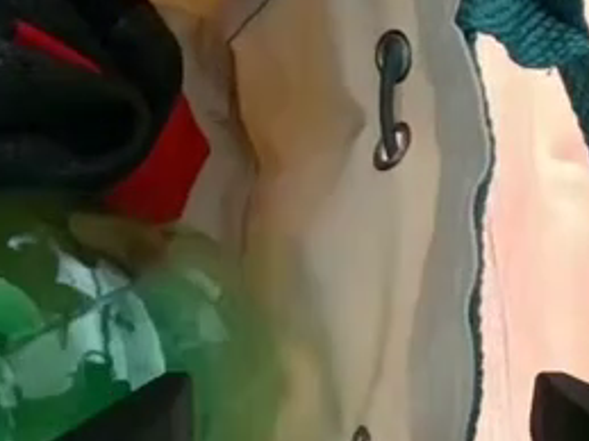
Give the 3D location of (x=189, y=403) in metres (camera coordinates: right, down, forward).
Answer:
(-0.015, 0.026, 0.103)

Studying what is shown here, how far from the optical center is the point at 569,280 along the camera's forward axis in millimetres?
278

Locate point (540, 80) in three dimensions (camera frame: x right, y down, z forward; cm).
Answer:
(9.8, -5.5, 29.7)

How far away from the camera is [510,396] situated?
0.261 metres

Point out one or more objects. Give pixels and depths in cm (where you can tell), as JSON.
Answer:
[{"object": "green spray bottle", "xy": [1, 369], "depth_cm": 11.4}, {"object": "red gloves", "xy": [164, 155]}]

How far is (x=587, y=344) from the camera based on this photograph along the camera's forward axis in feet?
0.895

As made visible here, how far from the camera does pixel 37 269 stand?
127 millimetres

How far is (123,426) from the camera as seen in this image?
0.278ft

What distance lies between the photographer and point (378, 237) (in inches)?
5.08

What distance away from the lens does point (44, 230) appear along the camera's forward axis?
13.4cm

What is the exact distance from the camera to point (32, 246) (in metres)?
0.130
